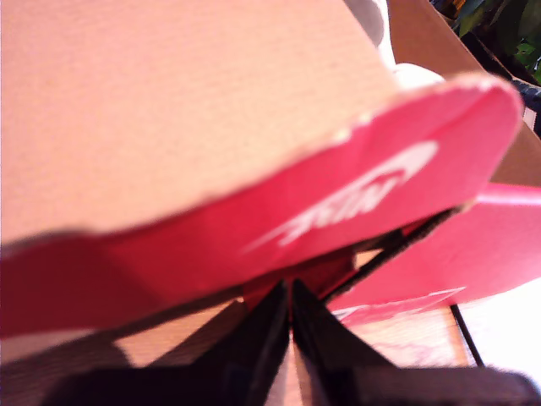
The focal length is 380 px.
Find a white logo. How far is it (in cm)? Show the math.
Pixel: (359, 196)
Endpoints: (281, 245), (437, 149)
Size in the image = sqrt((437 - 281)^2 + (245 - 149)^2) = 183 px
Actual size ≈ 2.7 cm
Depth = focal length * actual size / size in the image = 380 * 2.7 / 183 = 5.6 cm
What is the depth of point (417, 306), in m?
0.206
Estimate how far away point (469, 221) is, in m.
0.091
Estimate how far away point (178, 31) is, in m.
0.107
